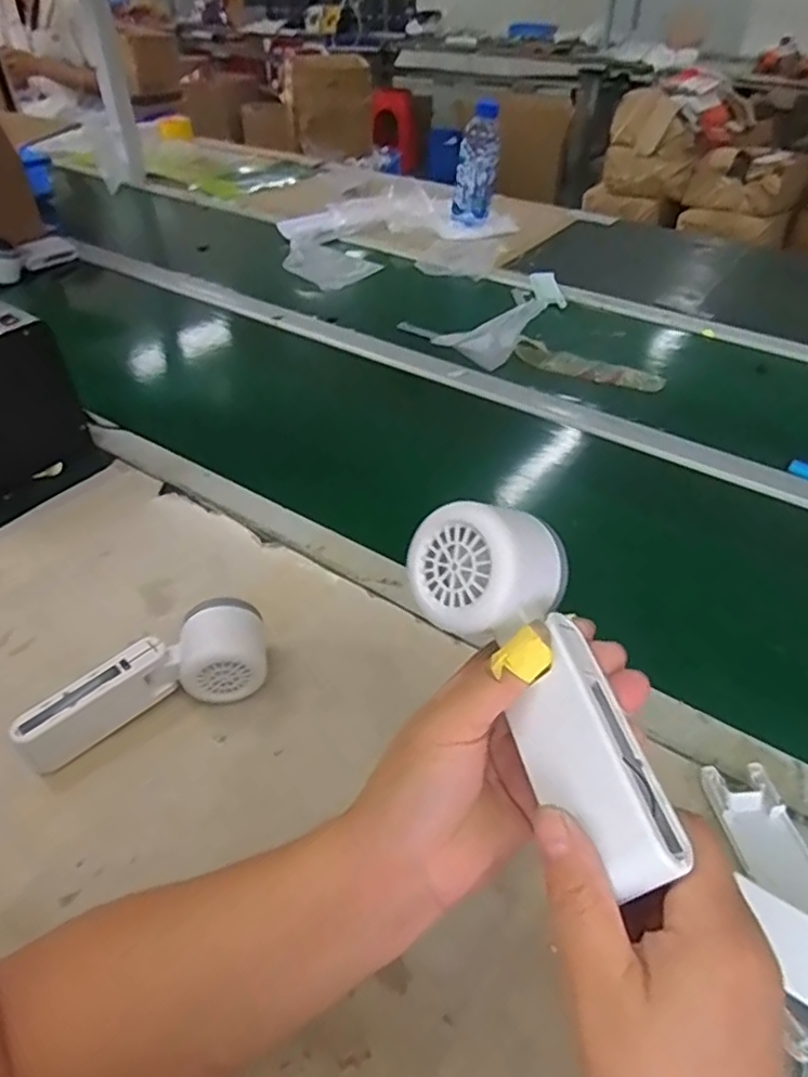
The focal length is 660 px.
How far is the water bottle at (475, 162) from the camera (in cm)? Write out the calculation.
Edge pixels: (487, 98), (468, 226)
True size ≈ 23.8 cm
Size in the image = sqrt((487 - 468)^2 + (226 - 98)^2) = 129 px
Distance from the camera = focal length * true size / size in the image = 660 * 23.8 / 129 = 121.8 cm
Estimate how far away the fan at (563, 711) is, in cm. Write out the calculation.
Edge pixels: (443, 505), (675, 882)
True size ≈ 18.8 cm
Size in the image = sqrt((675 - 443)^2 + (882 - 505)^2) = 443 px
Distance from the camera = focal length * true size / size in the image = 660 * 18.8 / 443 = 28.0 cm
